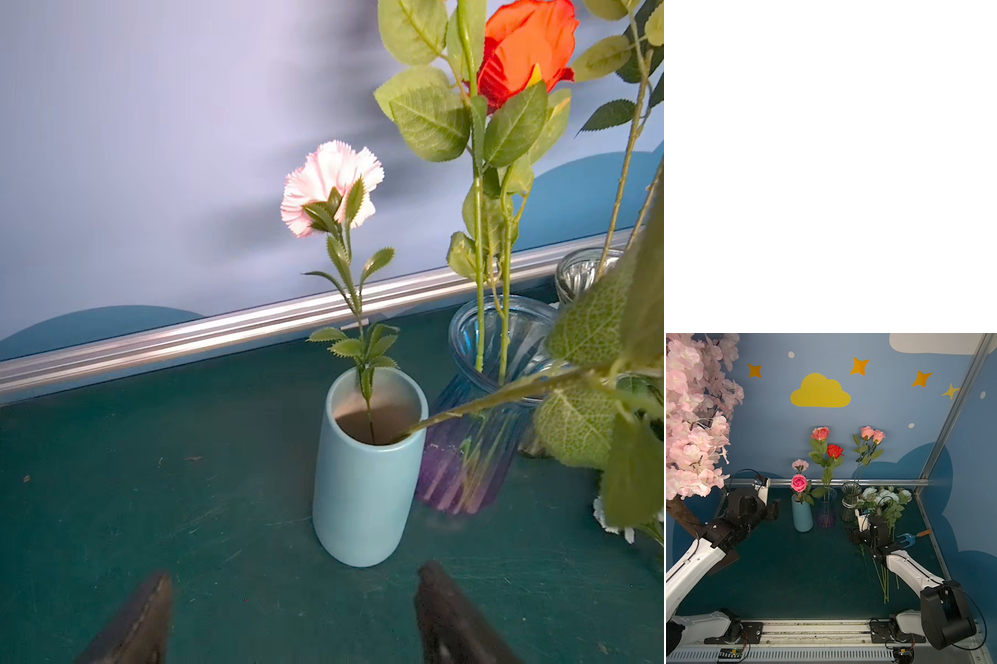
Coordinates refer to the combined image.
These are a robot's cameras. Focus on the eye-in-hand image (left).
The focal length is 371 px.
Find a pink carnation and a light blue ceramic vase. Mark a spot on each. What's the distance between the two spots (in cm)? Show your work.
Pink carnation: at (329, 183), depth ≈ 25.1 cm
Light blue ceramic vase: at (367, 460), depth ≈ 27.7 cm
Difference across the image ≈ 18.5 cm
Depth difference = 27.7 − 25.1 = 2.6 cm
Distance = √(difference across the image² + depth difference²) = √(18.5² + 2.6²) = 18.7 cm
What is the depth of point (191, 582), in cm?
39.0
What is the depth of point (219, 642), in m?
0.358
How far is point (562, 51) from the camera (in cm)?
24.3
